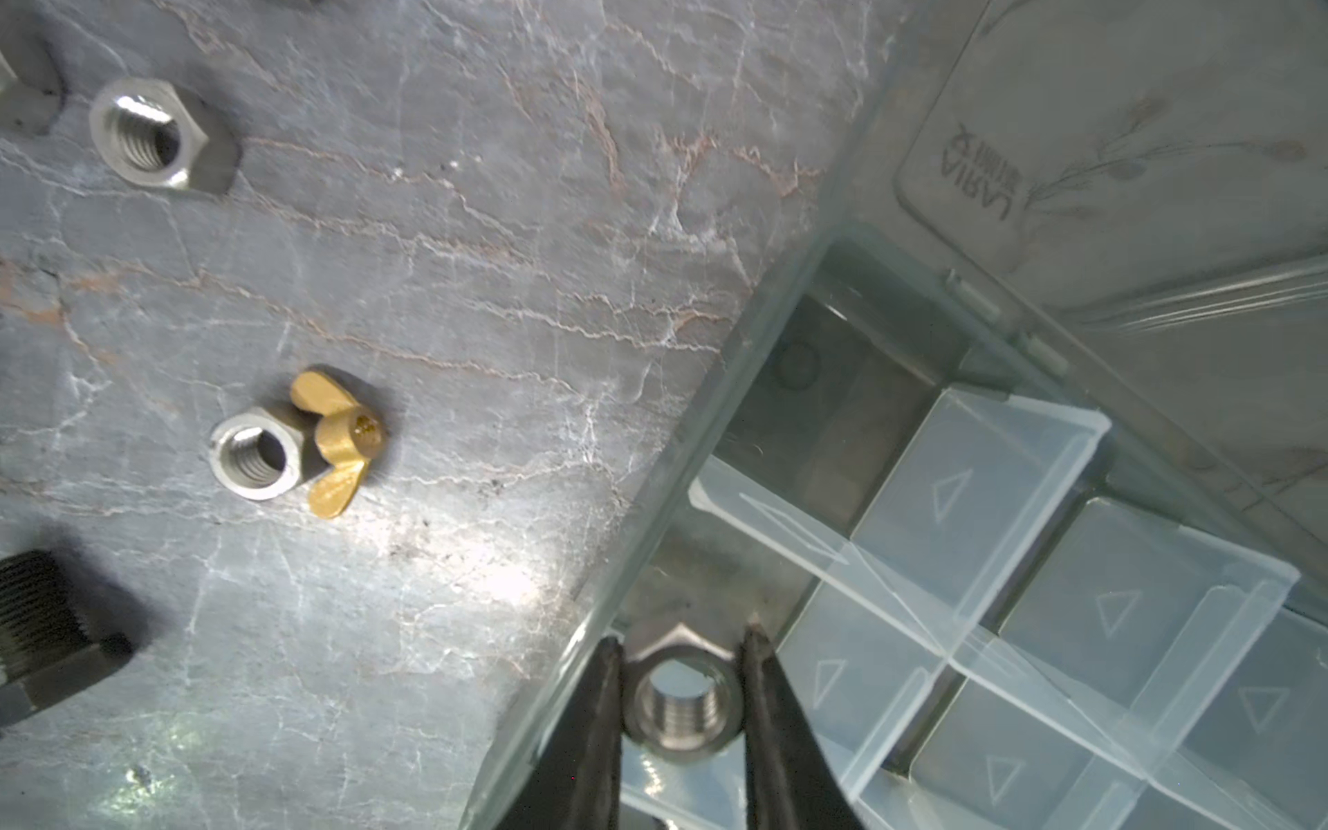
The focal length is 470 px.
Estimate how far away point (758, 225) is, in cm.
14.7
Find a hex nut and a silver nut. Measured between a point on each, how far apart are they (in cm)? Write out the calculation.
Hex nut: at (265, 459), depth ≈ 14.1 cm
Silver nut: at (168, 145), depth ≈ 12.5 cm
Difference in the image plane ≈ 8.1 cm
Depth difference = 14.1 - 12.5 = 1.6 cm
Straight-line distance = √(difference in the image plane² + depth difference²) = √(8.1² + 1.6²) = 8.3 cm
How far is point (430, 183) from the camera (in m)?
0.14
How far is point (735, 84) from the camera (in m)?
0.14
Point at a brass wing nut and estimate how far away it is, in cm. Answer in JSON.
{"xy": [348, 436], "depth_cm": 13.1}
